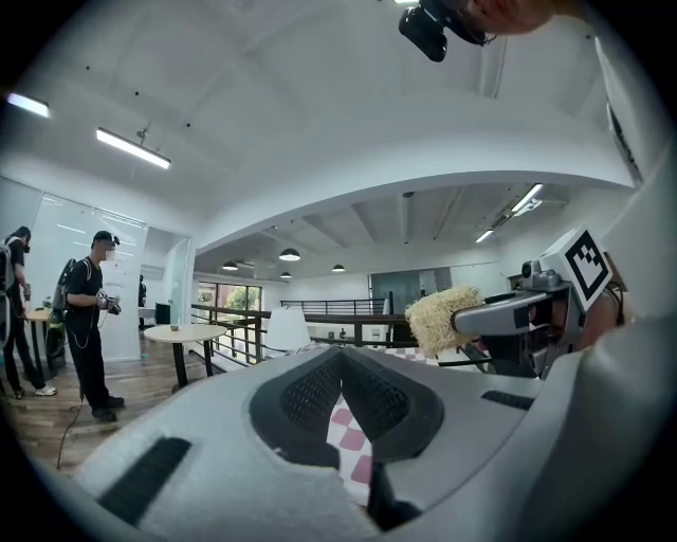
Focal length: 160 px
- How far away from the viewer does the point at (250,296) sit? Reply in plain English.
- The picture puts the point at (250,296) at a depth of 25.0 feet.
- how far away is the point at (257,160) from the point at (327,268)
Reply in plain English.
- The vector from the point at (327,268) to the point at (257,160) has a length of 20.0 feet.
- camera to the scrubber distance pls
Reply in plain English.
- The z-distance from the camera to the scrubber is 0.5 feet.
